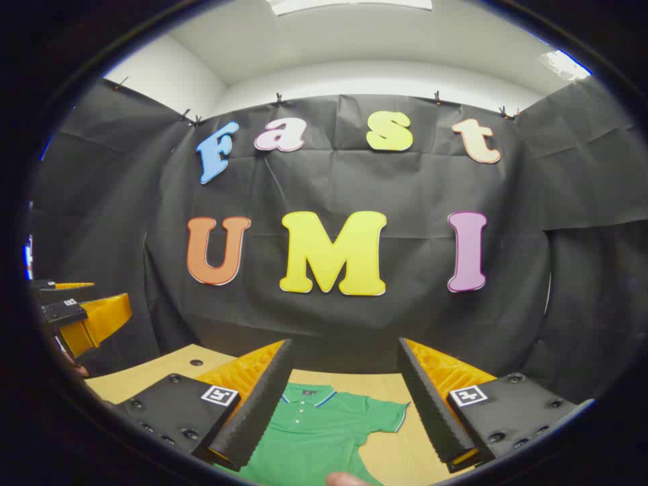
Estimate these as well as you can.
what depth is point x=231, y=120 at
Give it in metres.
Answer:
About 0.888 metres.
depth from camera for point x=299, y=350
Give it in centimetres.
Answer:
It's roughly 67.9 centimetres from the lens.
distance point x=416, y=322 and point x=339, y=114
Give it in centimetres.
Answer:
It comes to 100.5 centimetres.
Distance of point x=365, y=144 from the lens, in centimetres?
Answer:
Point x=365, y=144 sits about 77.0 centimetres away.
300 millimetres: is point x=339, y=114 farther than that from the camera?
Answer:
Yes
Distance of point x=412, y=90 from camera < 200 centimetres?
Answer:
Yes
